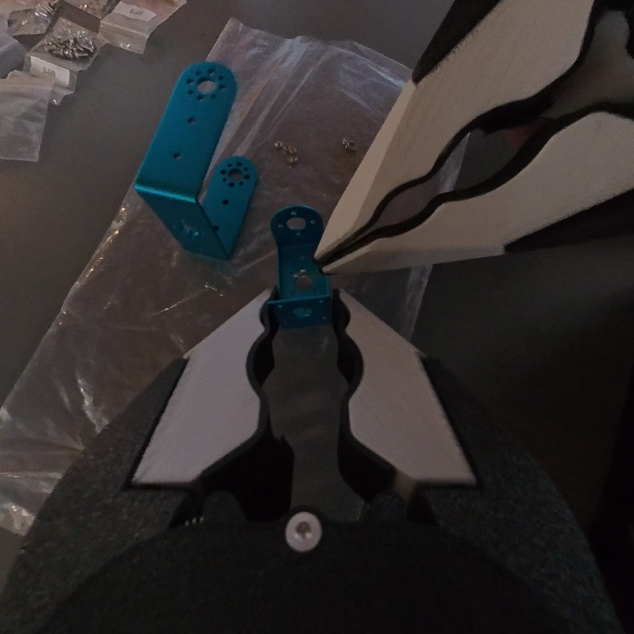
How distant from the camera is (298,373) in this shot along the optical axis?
15.9 cm

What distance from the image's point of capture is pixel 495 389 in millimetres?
160

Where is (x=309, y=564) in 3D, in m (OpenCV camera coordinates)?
(-0.001, 0.038, 0.048)

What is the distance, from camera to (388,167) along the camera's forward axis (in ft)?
0.342

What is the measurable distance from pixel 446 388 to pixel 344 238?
0.206 feet

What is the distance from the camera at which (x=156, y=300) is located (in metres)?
0.168

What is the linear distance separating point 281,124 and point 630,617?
288 mm

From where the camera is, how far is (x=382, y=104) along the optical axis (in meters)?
0.205

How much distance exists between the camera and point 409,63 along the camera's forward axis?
214mm

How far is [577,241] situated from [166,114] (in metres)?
0.154

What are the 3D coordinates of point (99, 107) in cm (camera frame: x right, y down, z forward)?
(-13.6, -13.0, 20.0)

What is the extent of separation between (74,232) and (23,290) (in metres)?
0.040

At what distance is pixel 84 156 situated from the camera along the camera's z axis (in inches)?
7.49

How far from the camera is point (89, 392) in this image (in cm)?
15.4

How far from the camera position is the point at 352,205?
11.4cm

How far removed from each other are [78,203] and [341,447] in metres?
0.201

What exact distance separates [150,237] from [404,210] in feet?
0.468

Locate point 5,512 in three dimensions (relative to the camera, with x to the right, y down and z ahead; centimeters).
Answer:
(-14.0, 8.8, 14.0)
